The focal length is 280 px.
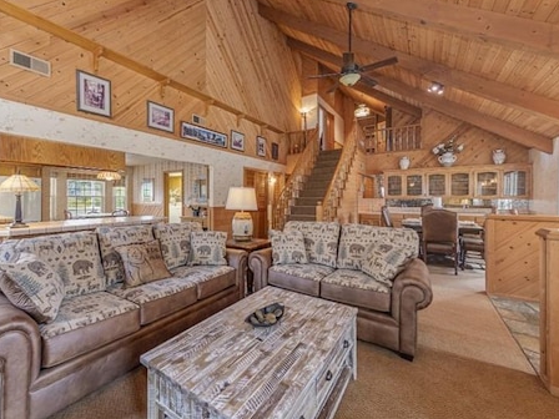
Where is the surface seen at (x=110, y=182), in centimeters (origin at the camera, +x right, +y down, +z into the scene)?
(-439, -70, 662)

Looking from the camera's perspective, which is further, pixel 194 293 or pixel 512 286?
pixel 512 286

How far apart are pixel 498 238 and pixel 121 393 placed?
485cm

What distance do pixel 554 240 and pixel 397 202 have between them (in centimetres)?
678

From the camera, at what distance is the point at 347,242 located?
3.43 metres

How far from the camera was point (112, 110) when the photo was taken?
12.3ft

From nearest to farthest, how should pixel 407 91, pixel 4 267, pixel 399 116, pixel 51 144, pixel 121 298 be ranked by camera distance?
pixel 4 267 < pixel 121 298 < pixel 51 144 < pixel 407 91 < pixel 399 116

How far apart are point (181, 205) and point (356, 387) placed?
6508 mm

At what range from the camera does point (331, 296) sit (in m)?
2.94

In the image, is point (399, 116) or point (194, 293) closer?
point (194, 293)

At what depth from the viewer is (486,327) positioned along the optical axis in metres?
3.41

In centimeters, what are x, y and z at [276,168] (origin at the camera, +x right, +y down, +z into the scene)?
(-19, -122, 832)

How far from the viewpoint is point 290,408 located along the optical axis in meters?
1.22

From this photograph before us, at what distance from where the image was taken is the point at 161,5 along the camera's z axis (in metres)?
4.41

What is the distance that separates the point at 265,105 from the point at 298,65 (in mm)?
3064

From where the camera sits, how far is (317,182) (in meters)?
8.15

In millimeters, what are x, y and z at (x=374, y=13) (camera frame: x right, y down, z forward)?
(1326, -2874, 4246)

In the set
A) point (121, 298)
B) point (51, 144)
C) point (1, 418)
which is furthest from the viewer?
point (51, 144)

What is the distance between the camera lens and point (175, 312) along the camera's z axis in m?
2.42

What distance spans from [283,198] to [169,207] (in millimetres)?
3301

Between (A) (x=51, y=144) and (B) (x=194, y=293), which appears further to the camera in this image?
(A) (x=51, y=144)

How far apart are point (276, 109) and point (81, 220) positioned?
19.3 ft

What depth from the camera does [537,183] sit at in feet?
24.1
